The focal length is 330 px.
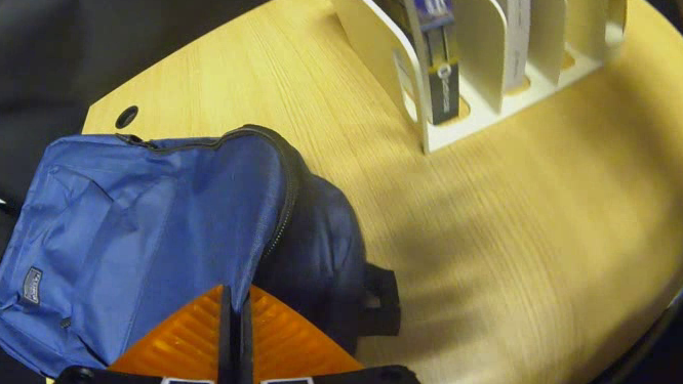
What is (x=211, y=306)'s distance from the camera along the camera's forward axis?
119 mm

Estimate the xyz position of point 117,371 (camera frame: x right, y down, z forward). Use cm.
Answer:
(-5.7, 6.3, 6.6)

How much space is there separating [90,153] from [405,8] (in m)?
0.366

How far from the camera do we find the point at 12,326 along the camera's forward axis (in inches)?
7.35

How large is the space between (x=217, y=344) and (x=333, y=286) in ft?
0.466

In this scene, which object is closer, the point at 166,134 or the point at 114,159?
the point at 114,159

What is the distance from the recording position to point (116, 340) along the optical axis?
0.664 ft

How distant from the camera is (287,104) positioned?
0.390 m

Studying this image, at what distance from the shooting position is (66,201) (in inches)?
10.69

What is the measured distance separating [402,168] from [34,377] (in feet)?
2.936

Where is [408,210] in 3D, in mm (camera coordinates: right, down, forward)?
(61, 19, 289)

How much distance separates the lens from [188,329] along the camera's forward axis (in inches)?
3.91

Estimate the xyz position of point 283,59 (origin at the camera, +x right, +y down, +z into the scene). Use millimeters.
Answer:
(-74, -217, 437)

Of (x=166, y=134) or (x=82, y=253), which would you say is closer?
(x=82, y=253)

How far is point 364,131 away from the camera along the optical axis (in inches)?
13.48

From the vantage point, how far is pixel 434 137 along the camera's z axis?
0.305m

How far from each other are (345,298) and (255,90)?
334 millimetres

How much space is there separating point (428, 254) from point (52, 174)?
42.0 cm

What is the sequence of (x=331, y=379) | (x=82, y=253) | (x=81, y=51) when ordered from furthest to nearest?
(x=81, y=51) → (x=82, y=253) → (x=331, y=379)

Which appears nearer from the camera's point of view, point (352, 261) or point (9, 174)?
point (352, 261)

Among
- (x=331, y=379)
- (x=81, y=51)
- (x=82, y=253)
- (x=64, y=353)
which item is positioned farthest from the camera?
(x=81, y=51)

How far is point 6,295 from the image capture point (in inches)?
8.22

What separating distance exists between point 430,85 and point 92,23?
0.569 metres
